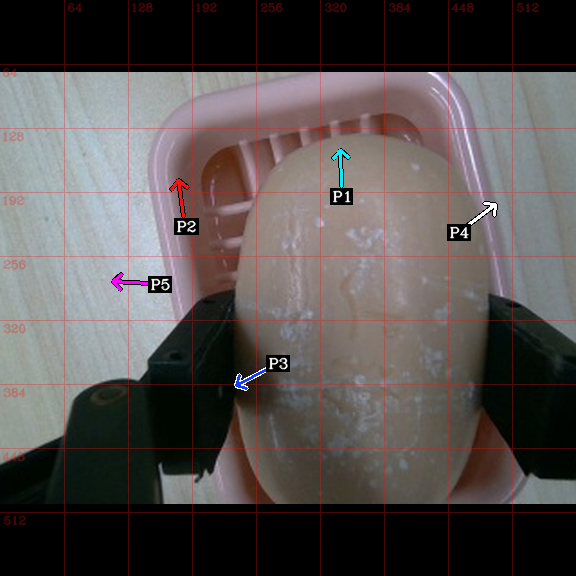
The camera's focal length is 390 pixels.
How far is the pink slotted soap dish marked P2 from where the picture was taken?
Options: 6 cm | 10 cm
10 cm
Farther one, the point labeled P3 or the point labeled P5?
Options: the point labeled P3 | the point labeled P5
the point labeled P5
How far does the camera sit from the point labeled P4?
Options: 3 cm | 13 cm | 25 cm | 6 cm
13 cm
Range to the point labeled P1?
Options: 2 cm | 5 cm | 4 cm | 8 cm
8 cm
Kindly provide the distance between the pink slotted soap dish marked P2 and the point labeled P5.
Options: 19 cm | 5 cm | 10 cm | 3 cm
5 cm
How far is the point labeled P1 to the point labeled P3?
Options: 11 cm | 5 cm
5 cm
